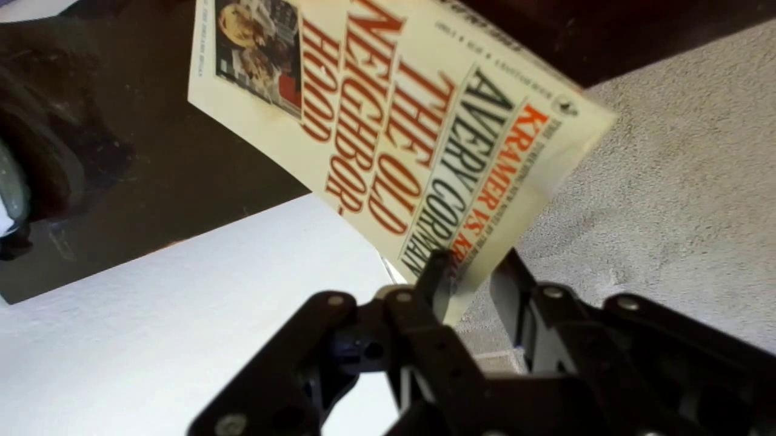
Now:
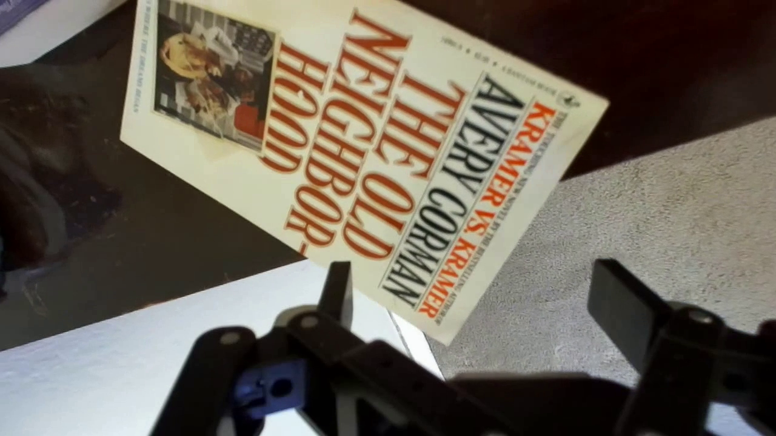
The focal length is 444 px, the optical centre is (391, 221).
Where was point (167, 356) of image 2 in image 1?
[180, 309]
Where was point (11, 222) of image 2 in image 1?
[35, 173]
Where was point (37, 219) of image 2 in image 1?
[60, 168]
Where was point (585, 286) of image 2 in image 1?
[577, 242]
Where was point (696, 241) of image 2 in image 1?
[686, 195]
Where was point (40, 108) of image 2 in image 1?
[61, 58]
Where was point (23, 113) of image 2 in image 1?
[44, 64]
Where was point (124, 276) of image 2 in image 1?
[147, 218]
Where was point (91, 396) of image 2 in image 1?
[111, 345]
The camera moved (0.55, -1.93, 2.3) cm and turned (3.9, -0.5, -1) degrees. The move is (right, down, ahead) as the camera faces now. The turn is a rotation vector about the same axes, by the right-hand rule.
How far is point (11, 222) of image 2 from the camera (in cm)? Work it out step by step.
Same point in image 1: (35, 173)
Lens distortion: small
Without the rotation = (35, 173) rotated by (-3.9, 0.5, 1) degrees = (44, 198)
Shift in x = 44 - 11 = 33 px
Pixels from centre = 44 - 391 = -347 px
Depth = (focal length × move right - pixels from centre × move ahead) / shift = (444 × 0.55 - (-347) × 2.3) / 33 = (244.2 - (-798.1)) / 33 = 1042.3 / 33 = 31.6 cm
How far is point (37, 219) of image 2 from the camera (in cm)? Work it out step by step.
Same point in image 1: (60, 168)
Lens distortion: small
Without the rotation = (60, 168) rotated by (-3.9, 0.5, 1) degrees = (69, 193)
Shift in x = 69 - 37 = 32 px
Pixels from centre = 69 - 391 = -322 px
Depth = (focal length × move right - pixels from centre × move ahead) / shift = (444 × 0.55 - (-322) × 2.3) / 32 = (244.2 - (-740.6)) / 32 = 984.8 / 32 = 30.8 cm
